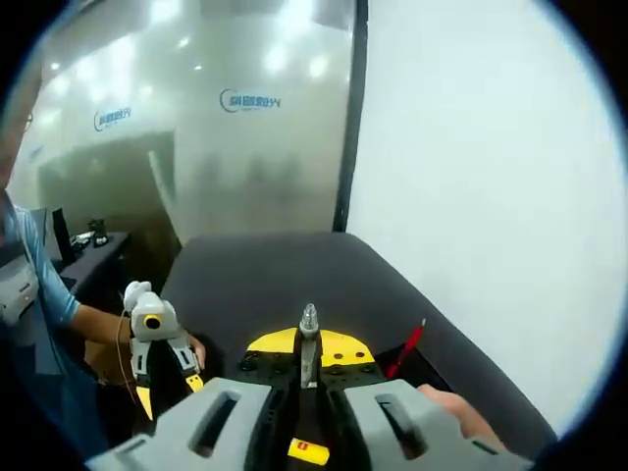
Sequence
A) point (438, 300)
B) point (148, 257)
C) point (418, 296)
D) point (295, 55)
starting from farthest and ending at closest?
point (148, 257)
point (295, 55)
point (418, 296)
point (438, 300)

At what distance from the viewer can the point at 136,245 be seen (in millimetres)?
726

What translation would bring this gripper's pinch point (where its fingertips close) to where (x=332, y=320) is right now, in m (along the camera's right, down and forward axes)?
(0.032, 0.131, 0.292)

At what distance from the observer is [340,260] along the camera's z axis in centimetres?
67.5

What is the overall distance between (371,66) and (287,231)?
2.681ft

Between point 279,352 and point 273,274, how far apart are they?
498 millimetres

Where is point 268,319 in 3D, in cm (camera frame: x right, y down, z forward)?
(-9.1, 17.9, 40.3)

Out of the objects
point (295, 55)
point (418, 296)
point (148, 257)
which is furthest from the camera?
point (148, 257)

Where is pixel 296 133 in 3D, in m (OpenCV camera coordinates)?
(-0.060, -0.396, 0.754)

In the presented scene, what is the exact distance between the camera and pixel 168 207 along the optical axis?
0.72 metres

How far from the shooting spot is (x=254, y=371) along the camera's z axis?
0.06 m

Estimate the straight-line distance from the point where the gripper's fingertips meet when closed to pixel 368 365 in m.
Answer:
0.06

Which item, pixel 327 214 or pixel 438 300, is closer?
pixel 438 300

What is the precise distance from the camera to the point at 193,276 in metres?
0.49

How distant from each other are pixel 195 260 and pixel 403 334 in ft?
1.98

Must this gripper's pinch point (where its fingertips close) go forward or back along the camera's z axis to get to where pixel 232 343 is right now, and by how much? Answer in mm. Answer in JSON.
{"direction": "forward", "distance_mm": 199}

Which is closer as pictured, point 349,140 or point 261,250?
point 261,250

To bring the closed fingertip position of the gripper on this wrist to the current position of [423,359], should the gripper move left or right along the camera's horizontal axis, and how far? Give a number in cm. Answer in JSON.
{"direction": "right", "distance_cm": 14.2}

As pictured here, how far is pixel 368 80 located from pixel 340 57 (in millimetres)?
169

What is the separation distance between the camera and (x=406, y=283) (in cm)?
57.3

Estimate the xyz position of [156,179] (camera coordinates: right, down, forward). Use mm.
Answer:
(-639, -225, 657)

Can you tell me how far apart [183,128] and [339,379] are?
2.894 feet

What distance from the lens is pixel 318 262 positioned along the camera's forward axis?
65.0 centimetres

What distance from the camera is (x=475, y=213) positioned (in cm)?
35.8

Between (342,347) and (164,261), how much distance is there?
3.325ft

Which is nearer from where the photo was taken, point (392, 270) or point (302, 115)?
point (392, 270)

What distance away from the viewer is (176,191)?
0.71 meters
